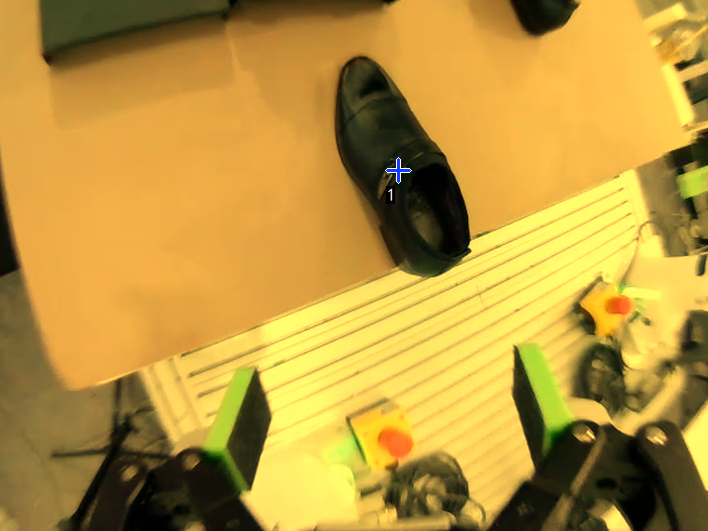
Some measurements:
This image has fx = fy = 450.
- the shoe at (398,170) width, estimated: 10.5 cm.
